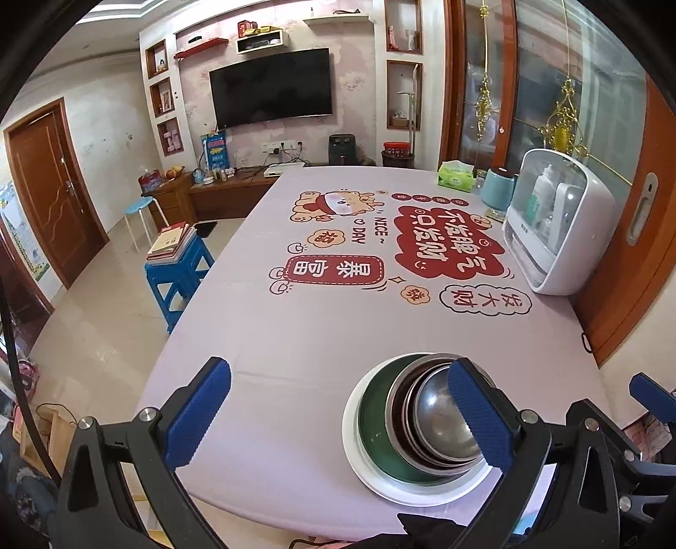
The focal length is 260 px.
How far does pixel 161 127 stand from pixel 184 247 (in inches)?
77.83

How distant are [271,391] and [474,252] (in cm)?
54.7

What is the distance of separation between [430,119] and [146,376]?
8.953ft

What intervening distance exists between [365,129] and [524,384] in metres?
2.21

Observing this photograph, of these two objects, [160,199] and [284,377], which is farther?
[160,199]

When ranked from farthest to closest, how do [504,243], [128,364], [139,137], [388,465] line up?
[139,137], [128,364], [504,243], [388,465]

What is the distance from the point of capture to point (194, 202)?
2.18 m

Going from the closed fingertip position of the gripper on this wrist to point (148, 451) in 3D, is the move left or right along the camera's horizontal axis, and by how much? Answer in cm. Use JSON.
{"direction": "left", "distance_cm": 5.2}

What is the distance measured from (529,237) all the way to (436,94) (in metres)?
1.81

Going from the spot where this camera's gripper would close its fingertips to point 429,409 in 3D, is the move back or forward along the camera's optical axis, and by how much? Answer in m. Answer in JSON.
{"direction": "forward", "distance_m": 0.105}

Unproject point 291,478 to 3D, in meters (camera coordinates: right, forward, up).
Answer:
(-0.058, 0.264, -0.246)

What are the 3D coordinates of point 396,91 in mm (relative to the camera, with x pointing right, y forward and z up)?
(479, 1621, 1578)

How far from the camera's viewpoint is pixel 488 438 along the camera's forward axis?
69mm

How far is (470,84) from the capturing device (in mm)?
1008

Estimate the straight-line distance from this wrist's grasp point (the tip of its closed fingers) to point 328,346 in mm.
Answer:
292

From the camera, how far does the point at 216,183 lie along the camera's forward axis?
6.850ft

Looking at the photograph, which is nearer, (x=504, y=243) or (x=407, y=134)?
(x=504, y=243)

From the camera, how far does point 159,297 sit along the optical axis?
3.780 ft

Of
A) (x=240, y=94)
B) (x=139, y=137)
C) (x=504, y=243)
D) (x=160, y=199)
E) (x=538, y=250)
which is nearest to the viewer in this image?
(x=538, y=250)

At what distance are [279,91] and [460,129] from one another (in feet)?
4.90

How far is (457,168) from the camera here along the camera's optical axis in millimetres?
833

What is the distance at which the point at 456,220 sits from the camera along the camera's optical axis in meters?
0.69

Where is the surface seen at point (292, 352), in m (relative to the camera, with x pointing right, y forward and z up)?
(-0.072, 0.409, -0.106)

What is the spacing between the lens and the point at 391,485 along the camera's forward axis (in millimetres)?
239

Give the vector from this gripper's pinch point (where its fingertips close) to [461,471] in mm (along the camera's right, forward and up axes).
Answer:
(139, 80, -171)

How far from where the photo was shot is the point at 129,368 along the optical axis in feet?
3.91

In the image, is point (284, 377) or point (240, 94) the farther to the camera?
point (240, 94)
